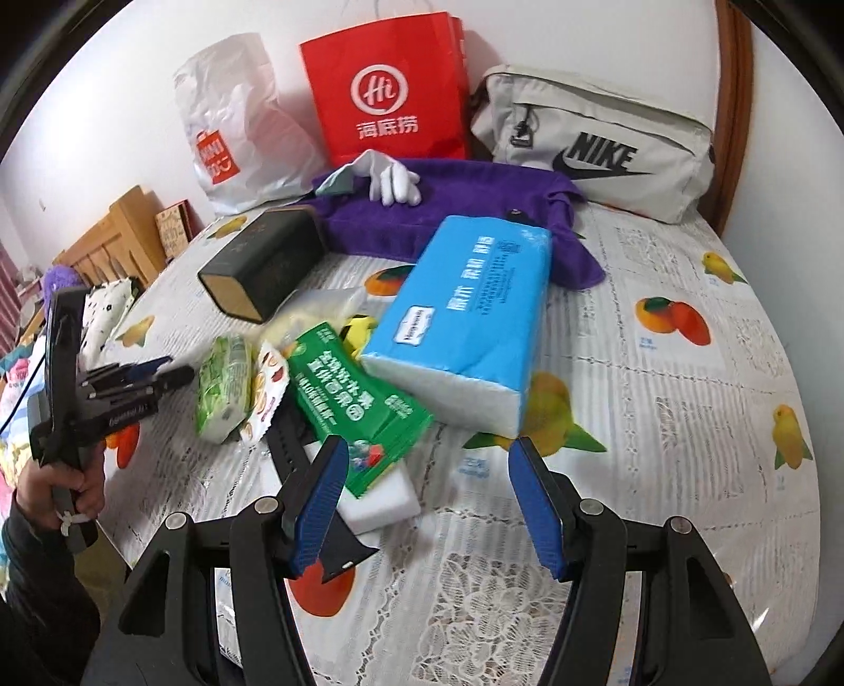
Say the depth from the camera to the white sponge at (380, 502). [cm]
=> It's about 14.3cm away.
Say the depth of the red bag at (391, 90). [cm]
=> It's about 34.9cm away.
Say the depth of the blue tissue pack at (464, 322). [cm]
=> It's about 17.2cm away.
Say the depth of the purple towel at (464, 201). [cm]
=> It's about 38.0cm away.
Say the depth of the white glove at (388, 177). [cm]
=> It's about 36.8cm away.
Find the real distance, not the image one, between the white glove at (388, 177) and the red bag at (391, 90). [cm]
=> About 15.7cm, straight-line.
